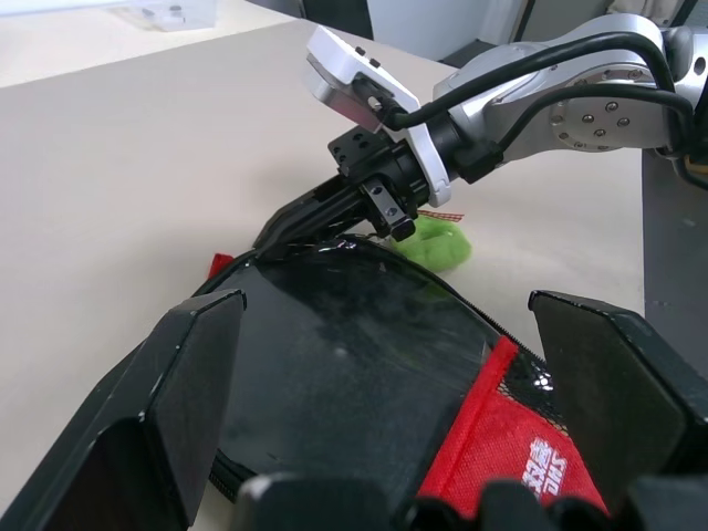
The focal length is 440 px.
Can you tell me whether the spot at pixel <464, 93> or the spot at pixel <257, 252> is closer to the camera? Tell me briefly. Looks like the spot at pixel <464, 93>.
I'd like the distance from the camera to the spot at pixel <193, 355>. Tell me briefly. About 72 mm.
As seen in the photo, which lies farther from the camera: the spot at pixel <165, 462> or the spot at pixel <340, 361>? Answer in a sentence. The more distant is the spot at pixel <340, 361>.
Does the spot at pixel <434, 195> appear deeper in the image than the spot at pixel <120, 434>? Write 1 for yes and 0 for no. 1
